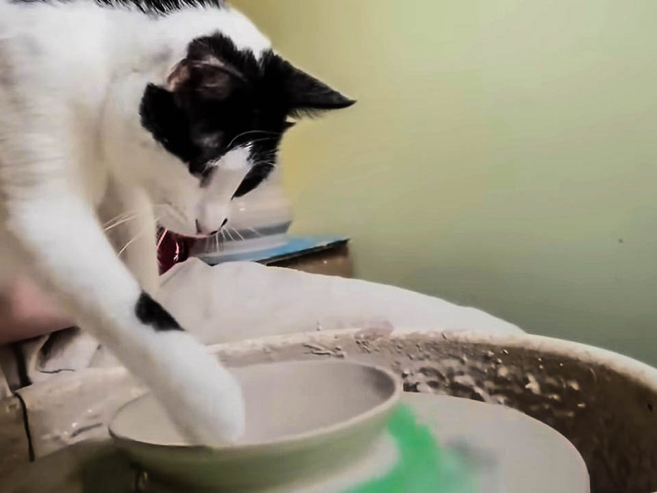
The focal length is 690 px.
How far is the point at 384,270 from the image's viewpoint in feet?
4.79

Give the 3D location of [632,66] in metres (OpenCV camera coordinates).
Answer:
(0.48, -0.28, 1.09)

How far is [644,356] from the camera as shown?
3.74ft

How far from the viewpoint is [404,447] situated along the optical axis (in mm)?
509

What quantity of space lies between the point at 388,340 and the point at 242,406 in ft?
1.03

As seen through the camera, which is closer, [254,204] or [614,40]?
[614,40]

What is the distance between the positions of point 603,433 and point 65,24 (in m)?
0.58

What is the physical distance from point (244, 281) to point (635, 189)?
0.64 m

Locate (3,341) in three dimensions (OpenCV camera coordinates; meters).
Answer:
(-0.34, 0.10, 0.73)

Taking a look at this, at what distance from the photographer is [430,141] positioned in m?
1.35

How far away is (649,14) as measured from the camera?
1.06 m

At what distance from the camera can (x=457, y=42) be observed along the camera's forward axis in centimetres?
128

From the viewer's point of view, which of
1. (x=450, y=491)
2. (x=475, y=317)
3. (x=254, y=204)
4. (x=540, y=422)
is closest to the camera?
(x=450, y=491)

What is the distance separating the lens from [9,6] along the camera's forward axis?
1.79ft

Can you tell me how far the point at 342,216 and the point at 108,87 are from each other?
3.30 ft

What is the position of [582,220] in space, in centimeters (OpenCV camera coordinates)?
(43, -4, 118)

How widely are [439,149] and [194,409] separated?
987 millimetres

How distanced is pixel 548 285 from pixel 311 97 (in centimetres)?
73

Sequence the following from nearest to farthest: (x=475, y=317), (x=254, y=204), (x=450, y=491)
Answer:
(x=450, y=491), (x=475, y=317), (x=254, y=204)

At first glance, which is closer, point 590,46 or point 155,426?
point 155,426

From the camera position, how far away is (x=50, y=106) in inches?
20.7

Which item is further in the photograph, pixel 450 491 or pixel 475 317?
pixel 475 317

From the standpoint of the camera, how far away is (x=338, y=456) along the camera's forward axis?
47 centimetres
